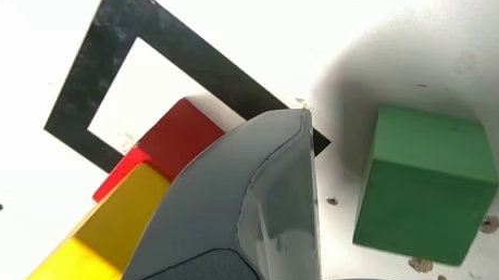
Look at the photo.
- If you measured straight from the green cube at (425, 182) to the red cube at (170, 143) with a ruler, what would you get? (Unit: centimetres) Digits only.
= 9.5
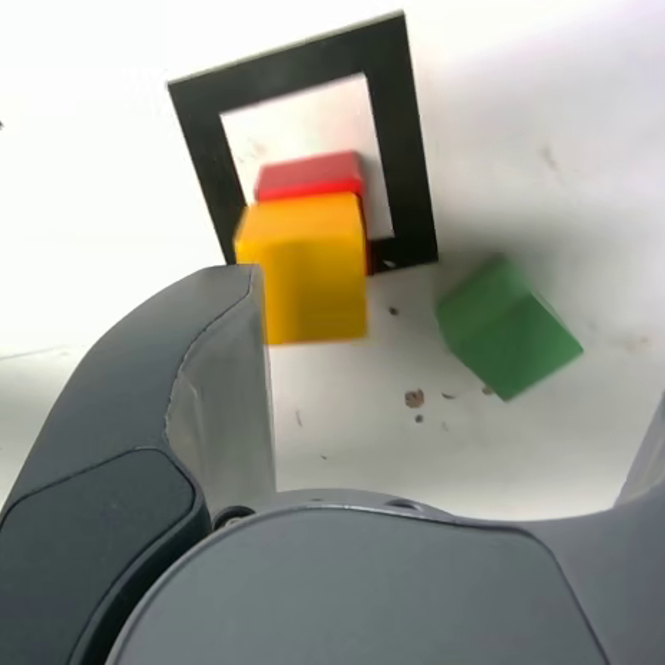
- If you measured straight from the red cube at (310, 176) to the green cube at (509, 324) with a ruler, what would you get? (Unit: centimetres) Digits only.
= 10.1
